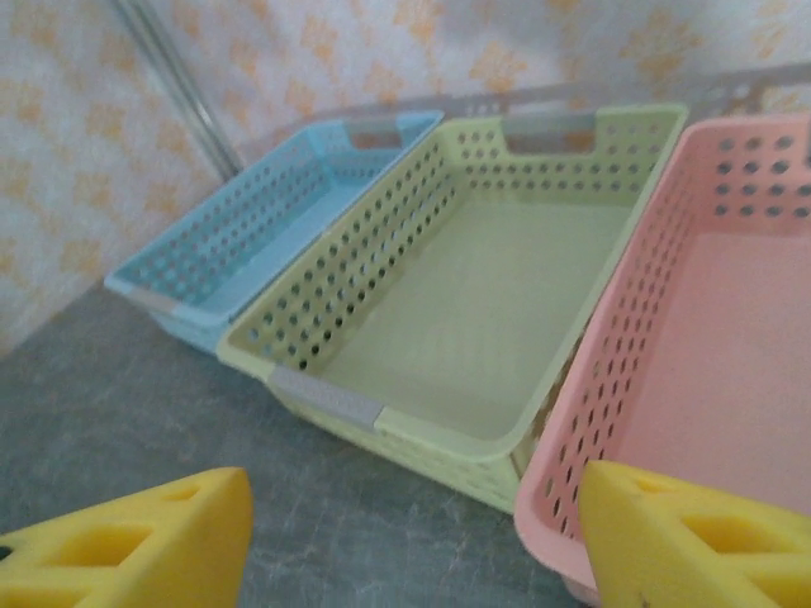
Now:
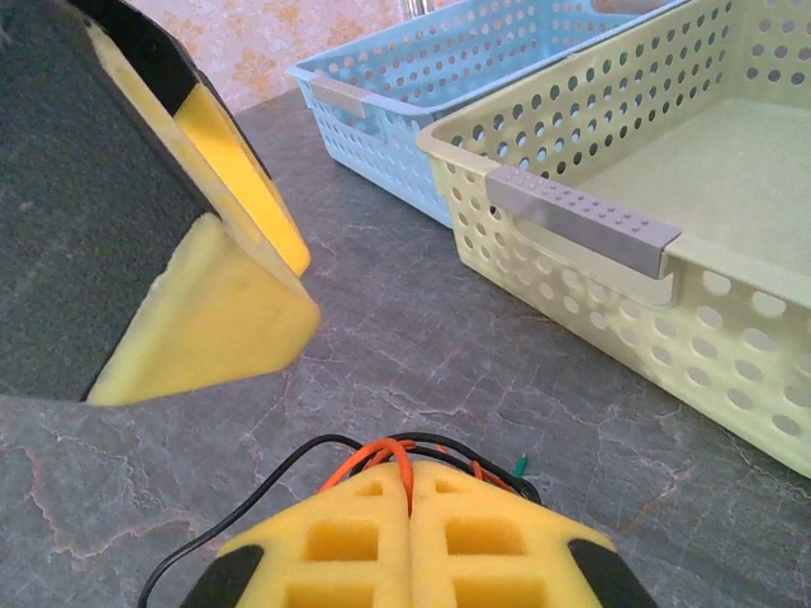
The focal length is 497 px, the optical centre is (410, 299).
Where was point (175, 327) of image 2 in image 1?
out of view
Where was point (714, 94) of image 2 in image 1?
[455, 203]
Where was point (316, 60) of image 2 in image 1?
[131, 263]
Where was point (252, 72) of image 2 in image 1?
[79, 259]
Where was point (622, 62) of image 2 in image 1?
[368, 217]
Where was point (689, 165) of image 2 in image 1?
[445, 273]
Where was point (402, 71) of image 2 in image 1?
[212, 242]
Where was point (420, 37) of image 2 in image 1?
[218, 210]
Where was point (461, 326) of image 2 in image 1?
[302, 473]
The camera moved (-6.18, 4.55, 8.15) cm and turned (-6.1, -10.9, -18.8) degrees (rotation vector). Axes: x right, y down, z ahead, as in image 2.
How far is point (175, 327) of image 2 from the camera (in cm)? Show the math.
In image 1: out of view, so can't triangulate
Depth by eye ≈ 7.5 cm
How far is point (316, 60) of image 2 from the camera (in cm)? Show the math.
In image 1: (131, 263)
Lens distortion: small
Without the rotation = (131, 263) rotated by (6.1, 10.9, 18.8) degrees = (271, 146)
Parallax in y = 146 − 60 = 86 px
Pixels from centre = 146 − 299 = -153 px
Depth = (focal length × move down − pixels from centre × move ahead) / parallax = (497 × 4.55 − (-153) × 8.15) / 86 = (2261.35 − (-1246.95)) / 86 = 3508.3 / 86 = 40.8 cm
